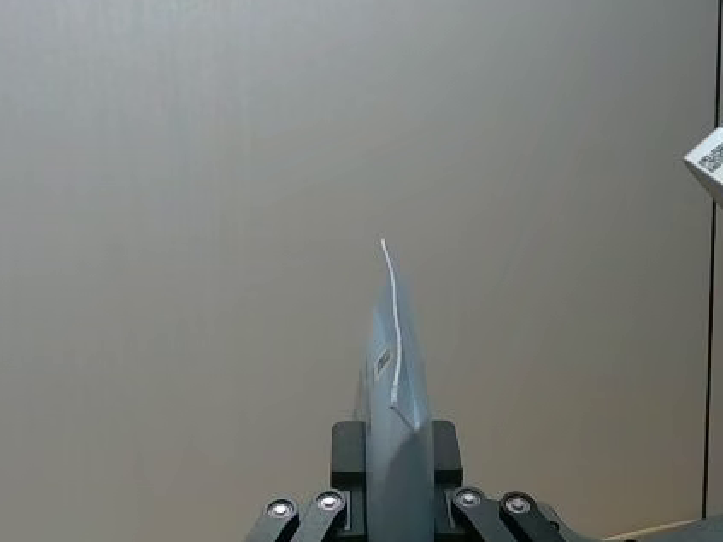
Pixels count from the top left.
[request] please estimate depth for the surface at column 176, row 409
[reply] 41.2 centimeters.
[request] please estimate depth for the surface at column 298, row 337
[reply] 43.8 centimeters.
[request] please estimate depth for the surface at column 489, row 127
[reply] 48.3 centimeters.
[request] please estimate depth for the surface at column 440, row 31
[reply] 46.6 centimeters.
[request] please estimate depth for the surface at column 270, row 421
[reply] 43.4 centimeters.
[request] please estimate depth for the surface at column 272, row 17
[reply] 42.4 centimeters.
